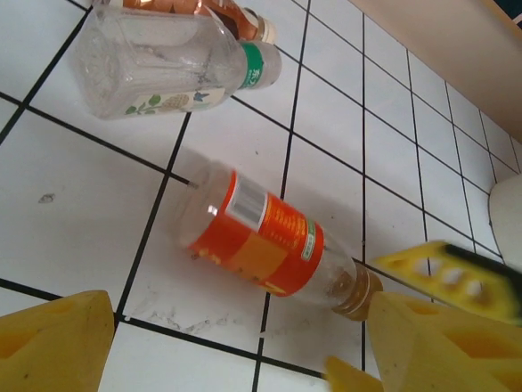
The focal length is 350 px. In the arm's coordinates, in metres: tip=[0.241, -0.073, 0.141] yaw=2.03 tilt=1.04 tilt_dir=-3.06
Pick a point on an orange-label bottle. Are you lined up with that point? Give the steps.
Orange-label bottle: at (259, 245)
Spot straight below the gripper: (109, 333)
Offset right in the image ≈ 0.063 m
Offset up in the image ≈ 0.047 m
Image right, in the arm's axes = (cos(yaw), sin(yaw)) = (cos(2.03), sin(2.03)) = (-0.443, 0.896)
Image up, in the arm's axes = (-sin(yaw), cos(yaw)) = (-0.896, -0.443)
Move = offset right * image right + offset up * image up = 0.063 * (-0.443, 0.896) + 0.047 * (-0.896, -0.443) = (-0.070, 0.036) m
Goal = tip + move = (0.241, -0.073) + (-0.070, 0.036) = (0.171, -0.037) m
Length of the move = sqrt((-0.070)^2 + 0.036^2) = 0.079 m
Lined up (within 0.02 m)? 0.079 >= 0.02, so no
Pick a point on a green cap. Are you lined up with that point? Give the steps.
Green cap: at (253, 64)
Spot straight below the gripper: (109, 333)
Offset right in the image ≈ 0.068 m
Offset up in the image ≈ 0.198 m
Image right, in the arm's axes = (cos(yaw), sin(yaw)) = (cos(2.03), sin(2.03)) = (-0.443, 0.896)
Image up, in the arm's axes = (-sin(yaw), cos(yaw)) = (-0.896, -0.443)
Move = offset right * image right + offset up * image up = 0.068 * (-0.443, 0.896) + 0.198 * (-0.896, -0.443) = (-0.208, -0.027) m
Goal = tip + move = (0.241, -0.073) + (-0.208, -0.027) = (0.033, -0.100) m
Length of the move = sqrt((-0.208)^2 + (-0.027)^2) = 0.210 m
Lined up (within 0.02 m)? 0.210 >= 0.02, so no
